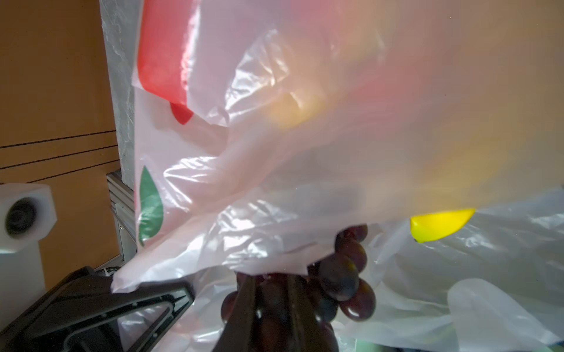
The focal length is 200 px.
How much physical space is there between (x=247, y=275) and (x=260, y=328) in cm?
2.2

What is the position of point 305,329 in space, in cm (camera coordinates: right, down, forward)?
(1.0, 4.8, 6.4)

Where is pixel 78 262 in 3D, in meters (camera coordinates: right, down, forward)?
(-0.521, 0.223, 0.522)

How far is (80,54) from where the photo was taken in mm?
360

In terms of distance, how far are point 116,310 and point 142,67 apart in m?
0.13

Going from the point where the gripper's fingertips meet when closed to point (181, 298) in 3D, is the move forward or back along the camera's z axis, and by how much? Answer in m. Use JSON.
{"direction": "forward", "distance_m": 0.035}

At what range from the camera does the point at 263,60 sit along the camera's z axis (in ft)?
0.20

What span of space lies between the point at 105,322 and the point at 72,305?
0.02 metres

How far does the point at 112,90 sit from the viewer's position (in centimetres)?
36.7

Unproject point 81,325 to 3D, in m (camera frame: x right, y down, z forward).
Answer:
(-0.112, 0.083, 0.114)

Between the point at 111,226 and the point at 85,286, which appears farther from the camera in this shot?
the point at 111,226

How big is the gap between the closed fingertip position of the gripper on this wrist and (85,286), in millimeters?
137

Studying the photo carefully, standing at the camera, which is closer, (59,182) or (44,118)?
(44,118)

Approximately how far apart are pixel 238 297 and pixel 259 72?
2.97 inches

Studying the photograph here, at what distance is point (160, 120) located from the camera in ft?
0.26

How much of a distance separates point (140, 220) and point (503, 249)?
0.25 m

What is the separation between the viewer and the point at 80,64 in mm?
364

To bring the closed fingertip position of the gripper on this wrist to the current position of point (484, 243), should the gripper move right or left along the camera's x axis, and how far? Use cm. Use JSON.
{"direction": "right", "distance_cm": 16.5}

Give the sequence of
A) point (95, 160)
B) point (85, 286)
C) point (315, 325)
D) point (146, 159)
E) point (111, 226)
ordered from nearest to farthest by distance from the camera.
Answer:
point (315, 325) → point (146, 159) → point (85, 286) → point (95, 160) → point (111, 226)

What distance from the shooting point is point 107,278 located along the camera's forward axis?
5.57 inches

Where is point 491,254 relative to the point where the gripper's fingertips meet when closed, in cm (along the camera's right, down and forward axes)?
(17.0, 1.0, 6.2)

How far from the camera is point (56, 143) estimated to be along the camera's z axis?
0.38 meters

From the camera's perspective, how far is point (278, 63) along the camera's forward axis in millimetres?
61

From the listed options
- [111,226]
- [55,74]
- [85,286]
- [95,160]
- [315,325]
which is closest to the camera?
[315,325]

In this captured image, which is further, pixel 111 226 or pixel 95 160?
pixel 111 226

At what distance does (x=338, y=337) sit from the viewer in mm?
177

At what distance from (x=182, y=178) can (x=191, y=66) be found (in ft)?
0.14
